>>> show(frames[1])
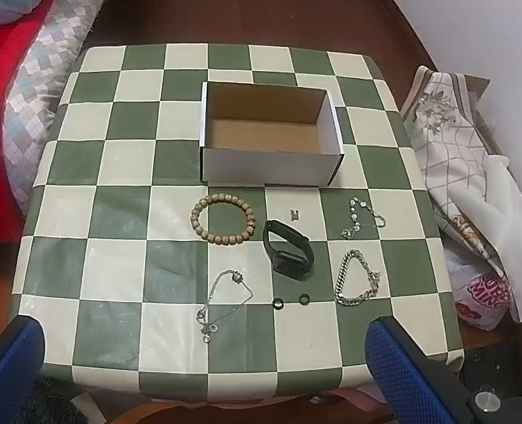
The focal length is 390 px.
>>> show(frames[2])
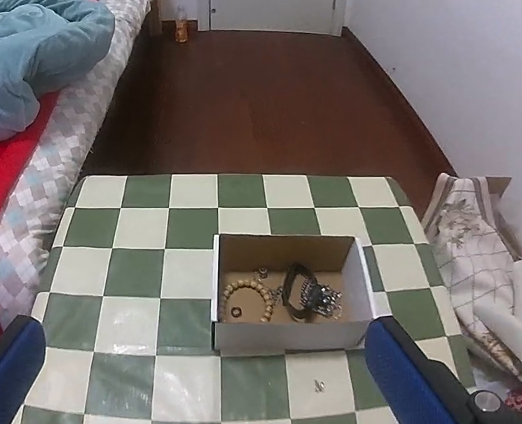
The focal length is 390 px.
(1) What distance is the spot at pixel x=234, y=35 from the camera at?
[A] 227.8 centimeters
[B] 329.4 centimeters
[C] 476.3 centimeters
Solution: [A]
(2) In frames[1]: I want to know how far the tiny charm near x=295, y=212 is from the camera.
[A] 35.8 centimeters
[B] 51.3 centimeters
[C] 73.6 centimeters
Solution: [B]
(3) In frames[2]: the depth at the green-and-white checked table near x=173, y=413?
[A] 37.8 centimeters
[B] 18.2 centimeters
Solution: [A]
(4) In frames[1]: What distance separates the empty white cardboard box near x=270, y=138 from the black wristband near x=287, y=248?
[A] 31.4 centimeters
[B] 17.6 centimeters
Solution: [B]
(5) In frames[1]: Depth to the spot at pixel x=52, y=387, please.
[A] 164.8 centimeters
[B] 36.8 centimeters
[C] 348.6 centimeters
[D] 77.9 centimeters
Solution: [B]
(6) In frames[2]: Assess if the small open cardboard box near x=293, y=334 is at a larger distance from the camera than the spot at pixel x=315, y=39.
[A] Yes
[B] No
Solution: [B]
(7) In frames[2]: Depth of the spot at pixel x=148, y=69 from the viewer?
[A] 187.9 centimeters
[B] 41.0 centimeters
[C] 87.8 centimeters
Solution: [A]
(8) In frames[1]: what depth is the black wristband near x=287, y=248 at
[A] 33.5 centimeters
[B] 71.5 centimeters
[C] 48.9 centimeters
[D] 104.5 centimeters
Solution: [C]
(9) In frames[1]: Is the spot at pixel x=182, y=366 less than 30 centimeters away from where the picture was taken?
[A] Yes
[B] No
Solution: [B]
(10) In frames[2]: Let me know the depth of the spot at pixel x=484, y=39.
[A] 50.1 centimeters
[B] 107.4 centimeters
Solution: [B]
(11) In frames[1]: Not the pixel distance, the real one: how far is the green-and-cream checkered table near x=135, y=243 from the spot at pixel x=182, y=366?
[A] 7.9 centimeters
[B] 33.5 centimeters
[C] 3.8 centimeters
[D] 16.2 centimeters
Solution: [D]
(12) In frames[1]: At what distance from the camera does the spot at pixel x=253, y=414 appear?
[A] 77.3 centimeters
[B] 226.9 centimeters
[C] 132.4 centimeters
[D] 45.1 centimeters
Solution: [A]
